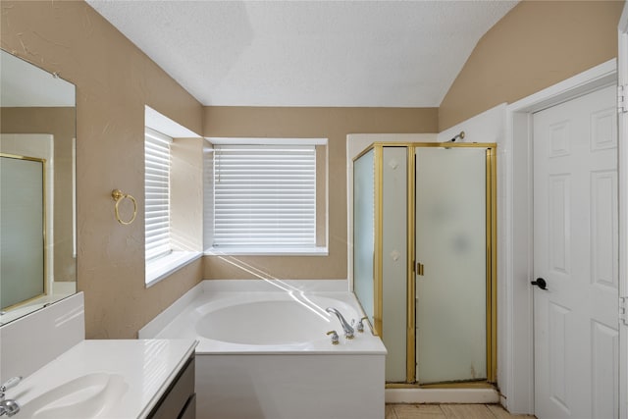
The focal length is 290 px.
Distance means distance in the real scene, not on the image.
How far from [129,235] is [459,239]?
2.05m

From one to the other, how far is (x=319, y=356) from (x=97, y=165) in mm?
1545

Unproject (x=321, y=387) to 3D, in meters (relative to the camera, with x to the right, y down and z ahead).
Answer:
(0.04, 1.03, 1.69)

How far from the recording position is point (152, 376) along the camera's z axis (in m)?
1.00

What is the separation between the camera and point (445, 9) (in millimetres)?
1800

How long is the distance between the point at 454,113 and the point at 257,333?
253 centimetres

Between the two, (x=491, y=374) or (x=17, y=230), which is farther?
(x=491, y=374)

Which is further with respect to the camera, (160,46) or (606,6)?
(160,46)

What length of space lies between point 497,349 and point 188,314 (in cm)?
222

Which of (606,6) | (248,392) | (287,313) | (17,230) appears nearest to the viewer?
(17,230)

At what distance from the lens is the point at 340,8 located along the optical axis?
69.1 inches

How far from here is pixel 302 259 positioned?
2783 millimetres

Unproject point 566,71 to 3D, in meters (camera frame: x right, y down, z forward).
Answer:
(1.28, -0.70, 1.47)

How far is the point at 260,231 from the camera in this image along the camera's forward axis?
3.02 meters

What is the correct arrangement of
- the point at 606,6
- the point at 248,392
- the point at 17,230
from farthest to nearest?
the point at 248,392
the point at 606,6
the point at 17,230

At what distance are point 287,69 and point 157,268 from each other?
6.01 ft

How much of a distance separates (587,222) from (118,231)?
8.00ft

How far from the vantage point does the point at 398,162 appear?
1901 mm

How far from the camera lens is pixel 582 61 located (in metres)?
1.39

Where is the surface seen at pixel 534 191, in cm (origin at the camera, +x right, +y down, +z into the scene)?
(135, -11, 178)

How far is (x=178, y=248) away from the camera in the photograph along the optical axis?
107 inches

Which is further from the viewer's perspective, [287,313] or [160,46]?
[287,313]

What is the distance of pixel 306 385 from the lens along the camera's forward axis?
1695 mm
